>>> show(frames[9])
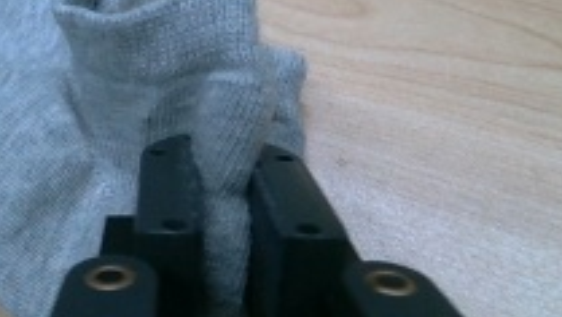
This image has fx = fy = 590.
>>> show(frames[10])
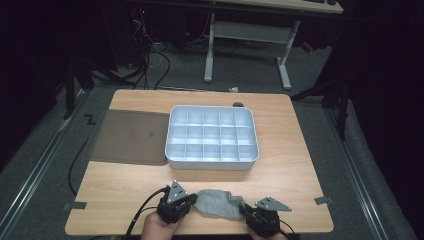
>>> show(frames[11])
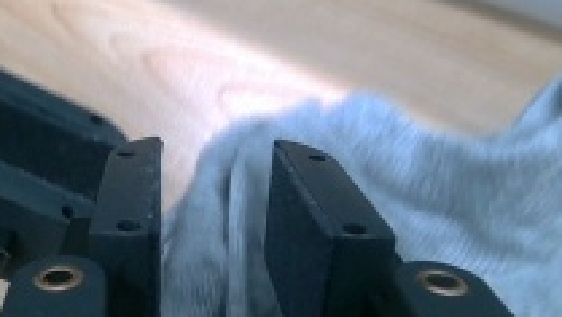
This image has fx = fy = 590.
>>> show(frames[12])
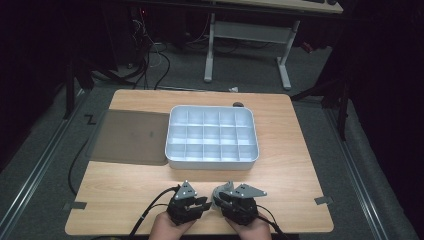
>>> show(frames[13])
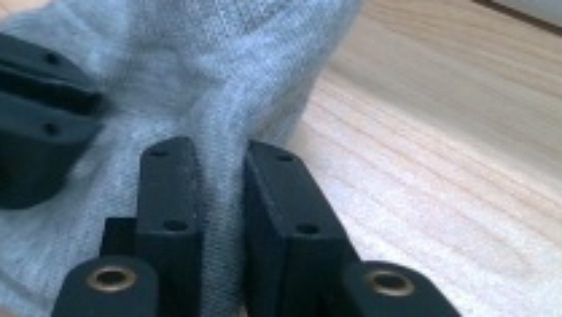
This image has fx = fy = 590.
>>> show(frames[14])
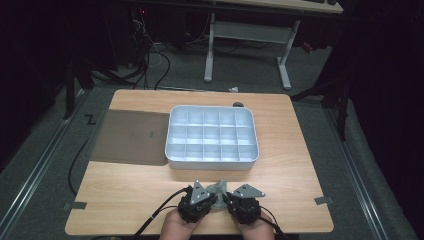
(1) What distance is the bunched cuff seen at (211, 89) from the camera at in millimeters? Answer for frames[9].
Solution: The depth is 98 mm.
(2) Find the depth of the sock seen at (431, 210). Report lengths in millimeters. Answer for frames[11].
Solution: 126 mm from the camera.
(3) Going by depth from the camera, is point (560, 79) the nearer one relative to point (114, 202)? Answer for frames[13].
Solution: no
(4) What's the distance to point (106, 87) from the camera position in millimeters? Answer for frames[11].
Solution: Maybe 174 mm.
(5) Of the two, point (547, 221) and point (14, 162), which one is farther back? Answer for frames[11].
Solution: Point (547, 221) is the farther one.
